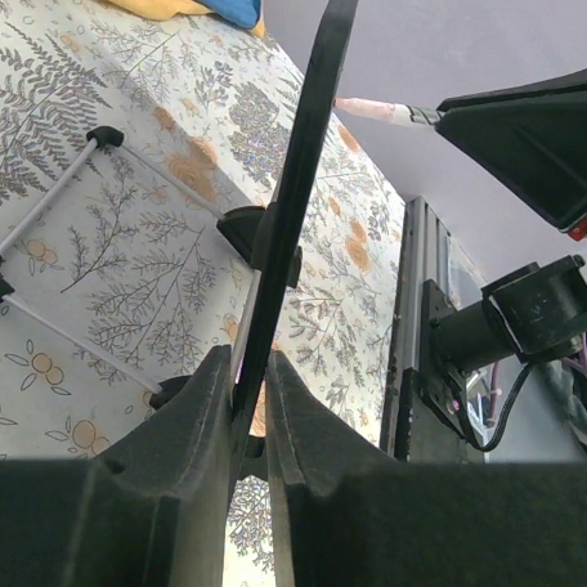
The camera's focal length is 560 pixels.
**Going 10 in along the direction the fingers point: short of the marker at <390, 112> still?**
no

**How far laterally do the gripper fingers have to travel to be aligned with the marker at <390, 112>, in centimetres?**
6.7 to the right

